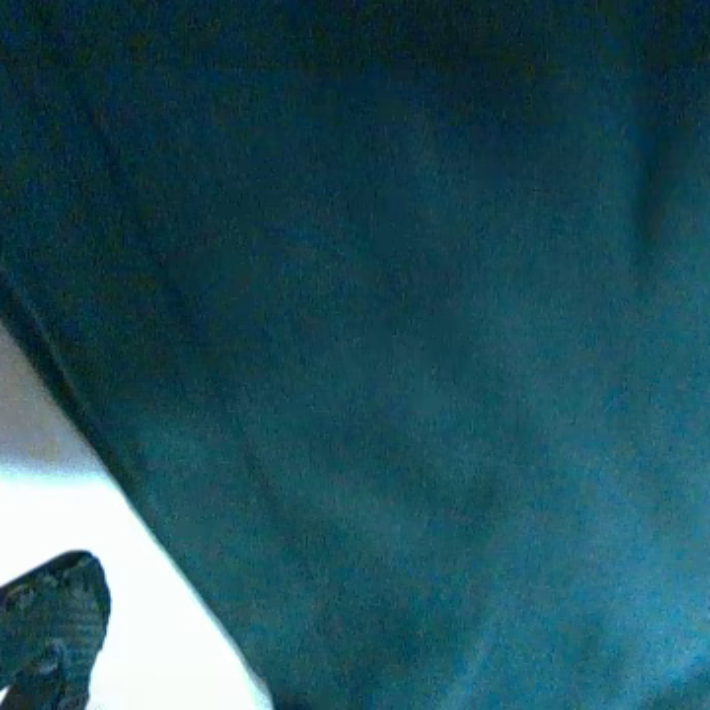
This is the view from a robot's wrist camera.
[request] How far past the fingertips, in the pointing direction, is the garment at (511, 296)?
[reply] approx. 4.5 cm
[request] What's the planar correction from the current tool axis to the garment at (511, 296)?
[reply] right by 2.0 cm / up by 2.8 cm
